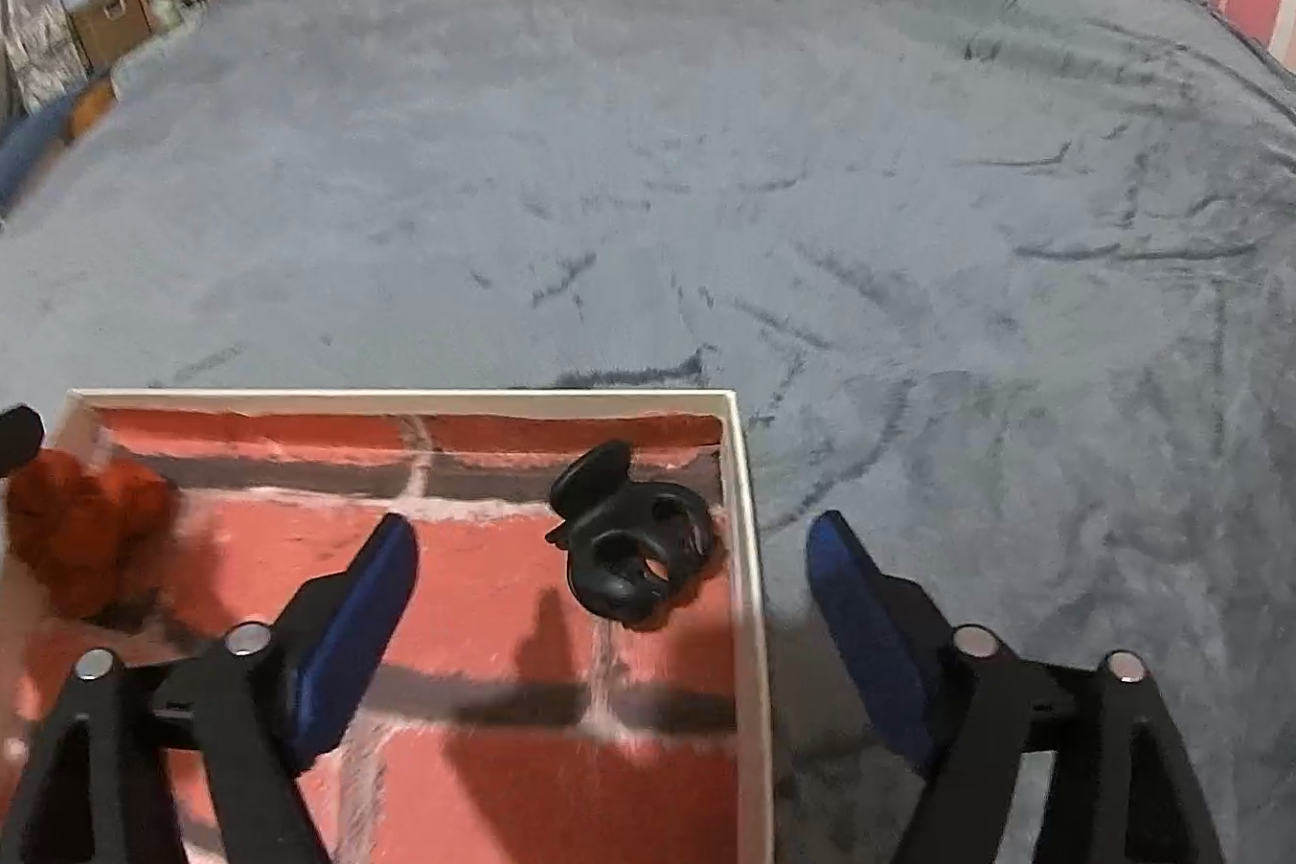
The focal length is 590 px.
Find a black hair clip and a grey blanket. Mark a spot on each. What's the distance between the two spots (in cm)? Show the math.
Black hair clip: at (635, 542), depth ≈ 16.7 cm
Grey blanket: at (848, 140), depth ≈ 35.1 cm
Gap in the image plane ≈ 25.3 cm
Depth gap = 35.1 - 16.7 = 18.4 cm
Straight-line distance = sqrt(gap in the image plane^2 + depth gap^2) = sqrt(25.3^2 + 18.4^2) = 31.3 cm
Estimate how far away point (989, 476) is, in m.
0.20
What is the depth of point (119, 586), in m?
0.18
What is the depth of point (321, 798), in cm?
13.9
